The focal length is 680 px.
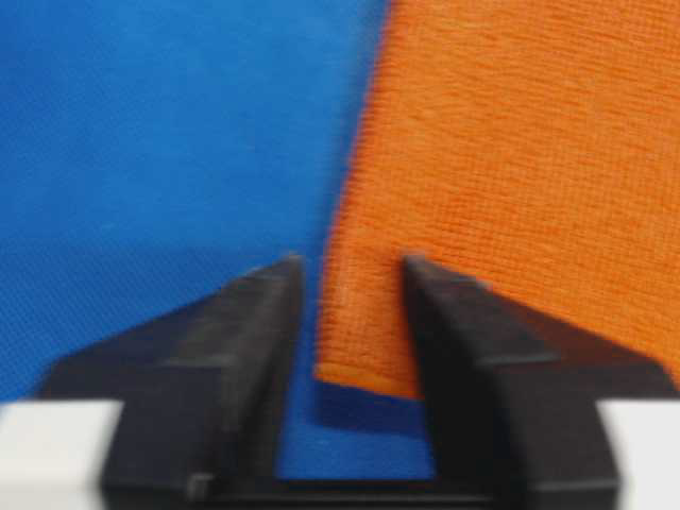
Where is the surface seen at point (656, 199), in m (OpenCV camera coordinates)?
(0.074, -0.012, 0.152)

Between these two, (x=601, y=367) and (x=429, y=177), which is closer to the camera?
(x=601, y=367)

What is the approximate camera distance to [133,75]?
0.166m

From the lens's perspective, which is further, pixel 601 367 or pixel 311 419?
pixel 311 419

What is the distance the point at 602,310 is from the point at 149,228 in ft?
0.367

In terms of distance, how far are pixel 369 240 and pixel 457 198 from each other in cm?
2.5

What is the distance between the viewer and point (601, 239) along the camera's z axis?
0.151m

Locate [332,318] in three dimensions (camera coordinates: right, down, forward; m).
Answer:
(0.001, 0.016, 0.165)

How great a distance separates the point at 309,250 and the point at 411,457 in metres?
0.055

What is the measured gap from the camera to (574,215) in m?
0.152

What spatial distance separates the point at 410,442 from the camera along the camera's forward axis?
0.511 ft

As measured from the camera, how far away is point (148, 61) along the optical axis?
0.167 metres

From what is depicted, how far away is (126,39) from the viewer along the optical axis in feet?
0.550

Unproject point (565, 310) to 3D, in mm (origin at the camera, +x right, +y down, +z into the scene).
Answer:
(58, 15, 166)

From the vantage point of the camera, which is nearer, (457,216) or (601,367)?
(601,367)

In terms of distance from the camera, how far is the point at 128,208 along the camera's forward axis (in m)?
0.163

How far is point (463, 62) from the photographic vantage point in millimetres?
160

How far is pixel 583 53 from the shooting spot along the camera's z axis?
159 mm

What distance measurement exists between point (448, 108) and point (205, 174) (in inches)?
2.36

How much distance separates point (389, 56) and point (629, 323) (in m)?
0.085

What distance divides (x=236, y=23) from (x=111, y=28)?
3.1 centimetres
